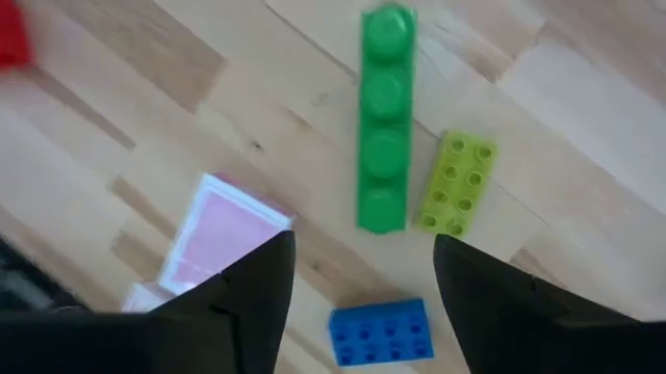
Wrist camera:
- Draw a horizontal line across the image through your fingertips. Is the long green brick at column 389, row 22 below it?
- No.
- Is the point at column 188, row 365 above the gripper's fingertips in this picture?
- No.
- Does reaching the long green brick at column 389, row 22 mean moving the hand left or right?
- The long green brick at column 389, row 22? right.
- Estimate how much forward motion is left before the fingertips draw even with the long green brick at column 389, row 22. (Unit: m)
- I'd say 0.086 m.
